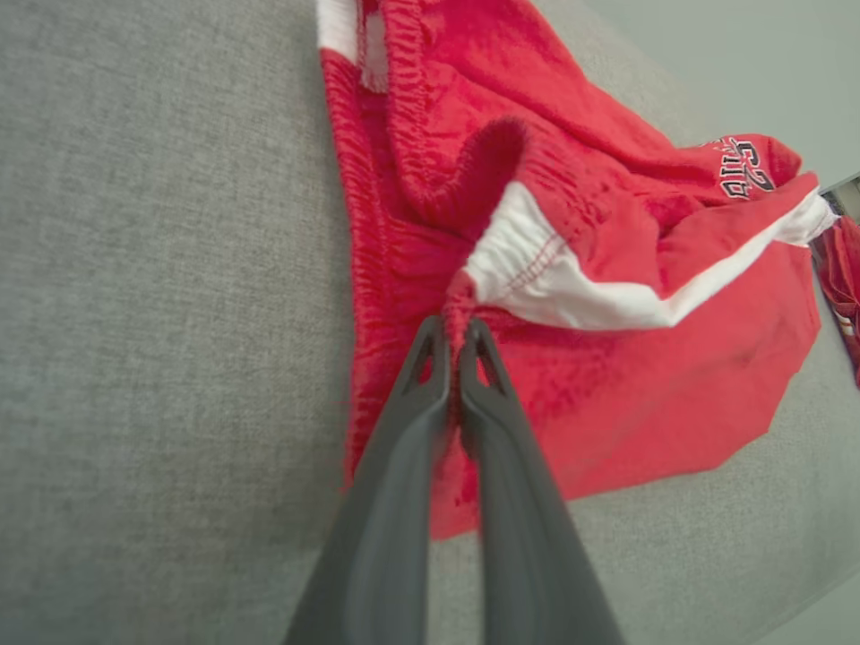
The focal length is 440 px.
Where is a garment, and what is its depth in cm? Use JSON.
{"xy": [613, 240], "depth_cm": 12.1}
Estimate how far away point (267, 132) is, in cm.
12.4
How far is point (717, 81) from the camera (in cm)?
83.0
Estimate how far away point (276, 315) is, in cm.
10.9
